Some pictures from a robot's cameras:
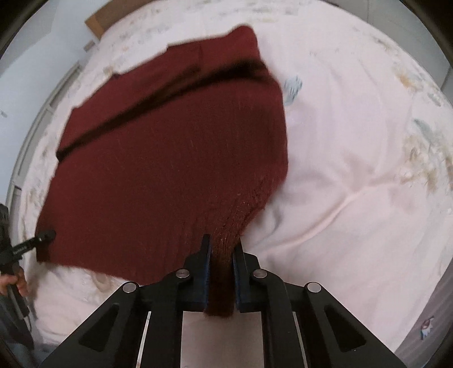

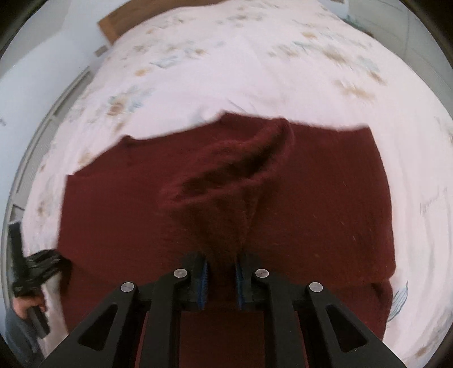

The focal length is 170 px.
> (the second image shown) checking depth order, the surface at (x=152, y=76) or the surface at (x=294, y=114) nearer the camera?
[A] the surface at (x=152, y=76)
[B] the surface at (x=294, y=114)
B
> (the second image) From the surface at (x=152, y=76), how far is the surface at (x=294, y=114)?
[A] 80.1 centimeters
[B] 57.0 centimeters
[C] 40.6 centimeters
C
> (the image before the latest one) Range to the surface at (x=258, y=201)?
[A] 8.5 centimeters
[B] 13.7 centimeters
B
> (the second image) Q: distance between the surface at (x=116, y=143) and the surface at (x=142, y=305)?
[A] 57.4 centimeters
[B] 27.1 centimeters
B
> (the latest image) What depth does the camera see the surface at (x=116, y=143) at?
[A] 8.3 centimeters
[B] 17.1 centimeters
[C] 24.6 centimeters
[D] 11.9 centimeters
C
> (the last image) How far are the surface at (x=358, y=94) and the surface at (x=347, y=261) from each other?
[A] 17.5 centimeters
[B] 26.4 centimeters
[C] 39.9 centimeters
B
